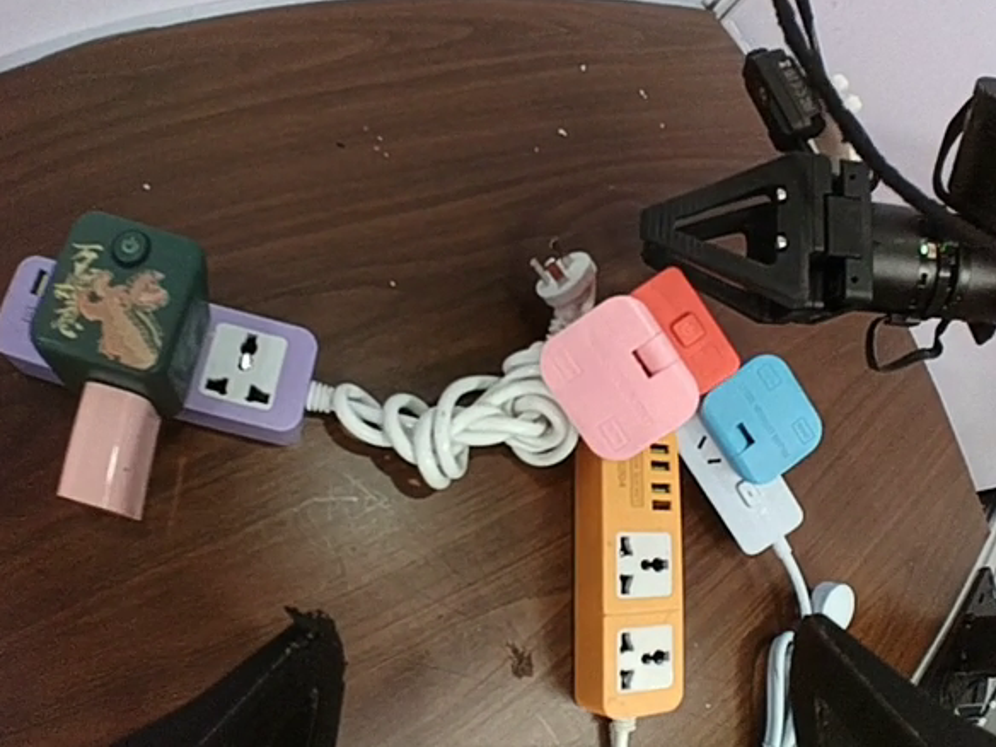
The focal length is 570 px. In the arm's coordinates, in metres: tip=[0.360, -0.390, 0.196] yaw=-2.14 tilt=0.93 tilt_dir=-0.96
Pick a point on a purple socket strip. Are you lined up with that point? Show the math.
Purple socket strip: at (278, 423)
Going straight down, the gripper lands at: (391, 607)
Gap right in the image ≈ -0.061 m
Gap up in the image ≈ 0.073 m
Image right, in the arm's axes = (cos(yaw), sin(yaw)) = (cos(-2.14), sin(-2.14)) = (-0.539, -0.842)
Image up, in the arm's axes = (-sin(yaw), cos(yaw)) = (0.842, -0.539)
Move = gap right * image right + gap up * image up = -0.061 * (-0.539, -0.842) + 0.073 * (0.842, -0.539) = (0.094, 0.012) m
Target = tip + move = (0.360, -0.390) + (0.094, 0.012) = (0.454, -0.378) m
Length of the move = sqrt(0.094^2 + 0.012^2) = 0.095 m
Lined up (within 0.02 m)? 0.095 >= 0.02, so no
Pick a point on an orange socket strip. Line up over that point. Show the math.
Orange socket strip: at (626, 645)
Going straight down, the gripper lands at: (391, 607)
Gap right in the image ≈ 0.109 m
Gap up in the image ≈ -0.017 m
Image right, in the arm's axes = (cos(yaw), sin(yaw)) = (cos(-2.14), sin(-2.14)) = (-0.539, -0.842)
Image up, in the arm's axes = (-sin(yaw), cos(yaw)) = (0.842, -0.539)
Move = gap right * image right + gap up * image up = 0.109 * (-0.539, -0.842) + (-0.017) * (0.842, -0.539) = (-0.073, -0.083) m
Target = tip + move = (0.360, -0.390) + (-0.073, -0.083) = (0.287, -0.473) m
Length of the move = sqrt((-0.073)^2 + (-0.083)^2) = 0.111 m
Lined up to begin with (within 0.02 m)? 0.111 >= 0.02, so no
